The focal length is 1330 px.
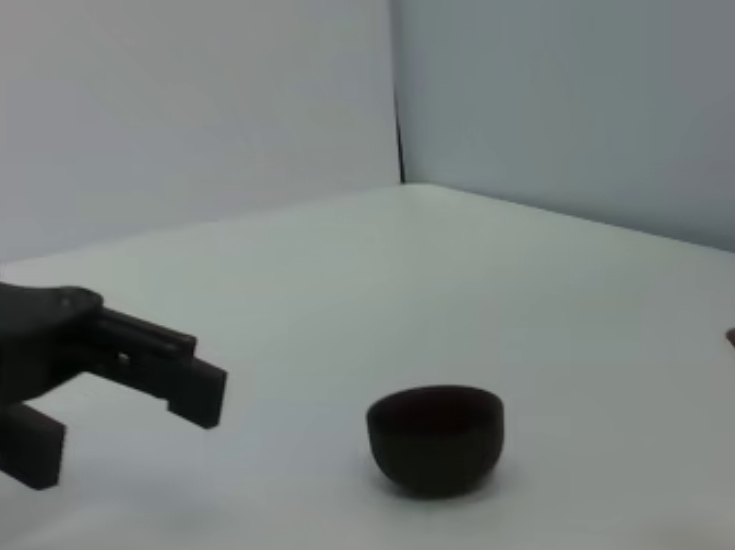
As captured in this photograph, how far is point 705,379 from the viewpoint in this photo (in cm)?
58.1

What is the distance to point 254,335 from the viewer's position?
27.25 inches

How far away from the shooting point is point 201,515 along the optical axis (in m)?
0.484

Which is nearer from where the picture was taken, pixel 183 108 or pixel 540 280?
pixel 540 280

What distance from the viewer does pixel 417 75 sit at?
1.008 meters

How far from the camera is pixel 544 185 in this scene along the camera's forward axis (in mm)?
915

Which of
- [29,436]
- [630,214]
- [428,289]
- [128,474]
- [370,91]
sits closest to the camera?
[29,436]

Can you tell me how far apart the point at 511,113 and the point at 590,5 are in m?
0.115

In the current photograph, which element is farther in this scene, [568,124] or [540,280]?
[568,124]

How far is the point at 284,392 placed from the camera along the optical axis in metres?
0.602

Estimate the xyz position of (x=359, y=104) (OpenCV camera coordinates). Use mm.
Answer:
(-6, -130, 1010)

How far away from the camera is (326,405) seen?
58.3 centimetres

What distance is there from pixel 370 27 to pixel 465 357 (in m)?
0.434

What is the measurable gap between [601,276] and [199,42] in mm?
349

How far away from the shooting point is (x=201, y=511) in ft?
1.601

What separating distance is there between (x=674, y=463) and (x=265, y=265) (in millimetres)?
390

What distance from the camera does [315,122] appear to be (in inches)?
39.15

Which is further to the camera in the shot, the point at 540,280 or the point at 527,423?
the point at 540,280

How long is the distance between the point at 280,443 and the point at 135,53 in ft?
1.453

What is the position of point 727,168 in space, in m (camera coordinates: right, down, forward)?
(0.208, -0.062, 0.771)

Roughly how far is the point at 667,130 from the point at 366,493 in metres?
0.401

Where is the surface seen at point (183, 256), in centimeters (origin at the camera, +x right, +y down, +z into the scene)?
(-12.0, -1.2, 87.1)

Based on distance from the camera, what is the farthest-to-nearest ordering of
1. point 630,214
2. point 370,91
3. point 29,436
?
point 370,91 > point 630,214 > point 29,436
